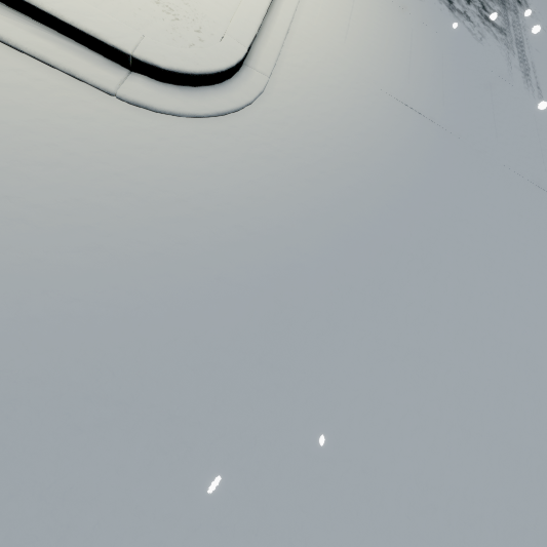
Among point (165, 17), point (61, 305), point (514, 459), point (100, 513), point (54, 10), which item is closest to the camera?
point (100, 513)

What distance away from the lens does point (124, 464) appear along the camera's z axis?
8.25 feet

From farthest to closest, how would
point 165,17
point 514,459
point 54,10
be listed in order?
1. point 514,459
2. point 165,17
3. point 54,10

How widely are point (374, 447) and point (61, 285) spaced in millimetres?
3255

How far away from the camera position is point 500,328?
4.70 m

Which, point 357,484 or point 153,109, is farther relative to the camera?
point 153,109

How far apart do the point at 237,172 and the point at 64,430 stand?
9.46 ft

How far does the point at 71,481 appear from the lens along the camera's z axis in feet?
7.74

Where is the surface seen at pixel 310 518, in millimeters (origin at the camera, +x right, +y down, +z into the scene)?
(312, 2084, 2932)

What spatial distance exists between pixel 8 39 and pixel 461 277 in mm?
6002

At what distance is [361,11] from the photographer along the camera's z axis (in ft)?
19.9

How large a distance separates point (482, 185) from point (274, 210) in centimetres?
423

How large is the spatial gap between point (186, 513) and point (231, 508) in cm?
36

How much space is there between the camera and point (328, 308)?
12.0ft

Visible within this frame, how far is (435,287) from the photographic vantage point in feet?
14.6

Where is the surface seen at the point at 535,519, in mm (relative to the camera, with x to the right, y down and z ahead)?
(2938, 2753, 3912)

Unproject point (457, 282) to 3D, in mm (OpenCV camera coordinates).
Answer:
(2561, 113, 4654)

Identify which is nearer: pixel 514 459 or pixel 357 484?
pixel 357 484

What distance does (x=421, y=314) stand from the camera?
419 centimetres

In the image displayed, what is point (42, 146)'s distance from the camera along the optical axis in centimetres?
295

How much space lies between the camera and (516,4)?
9.91 m

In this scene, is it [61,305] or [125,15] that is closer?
[61,305]

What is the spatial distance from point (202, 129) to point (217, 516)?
3752 mm
